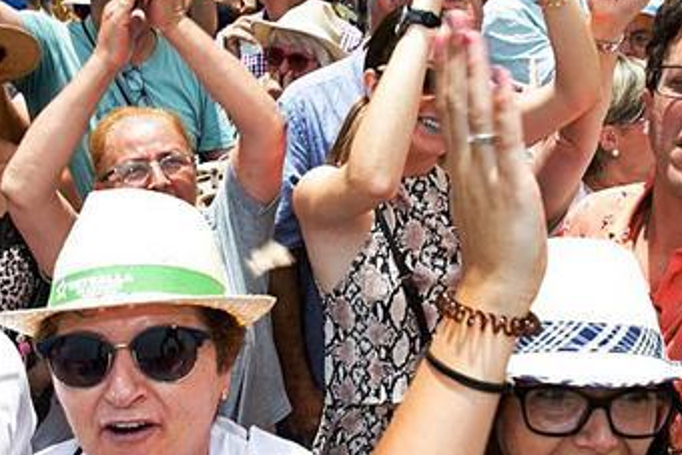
1. Say how far the eyeglasses near (143, 349) is from the spot at (550, 415). Measure in cm. Roughly is fine.
35
2. Nearer to camera: the spot at (372, 345), or the white hat with green band near (139, 261)?
white hat with green band near (139, 261)
3. Along the viewing direction, how far away is the spot at (550, 415), in cm? Roughly is fine.
87
